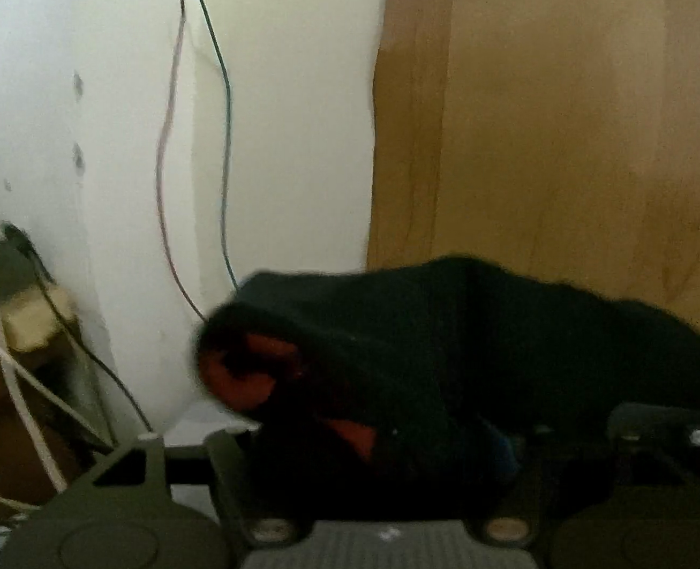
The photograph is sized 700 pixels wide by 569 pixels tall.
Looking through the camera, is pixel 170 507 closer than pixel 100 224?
Yes

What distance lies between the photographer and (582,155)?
27.0 centimetres

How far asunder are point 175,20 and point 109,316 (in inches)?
10.86

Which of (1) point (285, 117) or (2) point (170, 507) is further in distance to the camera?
(1) point (285, 117)

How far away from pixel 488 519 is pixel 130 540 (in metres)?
0.063

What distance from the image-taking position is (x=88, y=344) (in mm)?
301

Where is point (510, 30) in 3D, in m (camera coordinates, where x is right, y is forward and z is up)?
(0.123, 0.260, 0.209)

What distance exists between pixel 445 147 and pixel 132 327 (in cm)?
31.8

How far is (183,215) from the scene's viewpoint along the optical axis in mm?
344

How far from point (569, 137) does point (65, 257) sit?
1.518 feet

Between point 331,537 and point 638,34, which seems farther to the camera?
point 638,34

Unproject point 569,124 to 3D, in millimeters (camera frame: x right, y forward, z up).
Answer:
(170, 268, 132)

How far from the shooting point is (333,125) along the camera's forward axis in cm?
35.7

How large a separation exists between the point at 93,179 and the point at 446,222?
1.046 ft

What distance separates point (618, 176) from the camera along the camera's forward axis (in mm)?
263

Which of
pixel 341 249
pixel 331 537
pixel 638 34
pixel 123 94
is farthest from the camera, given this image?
pixel 341 249

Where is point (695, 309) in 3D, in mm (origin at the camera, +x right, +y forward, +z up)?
(306, 262, -15)

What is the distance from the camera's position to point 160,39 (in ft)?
0.938

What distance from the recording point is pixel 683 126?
228mm

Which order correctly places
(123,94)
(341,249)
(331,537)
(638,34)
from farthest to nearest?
(341,249), (123,94), (638,34), (331,537)

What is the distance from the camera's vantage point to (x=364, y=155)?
37.7 centimetres

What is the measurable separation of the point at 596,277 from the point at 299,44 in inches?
13.00

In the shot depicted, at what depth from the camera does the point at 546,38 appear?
253 mm
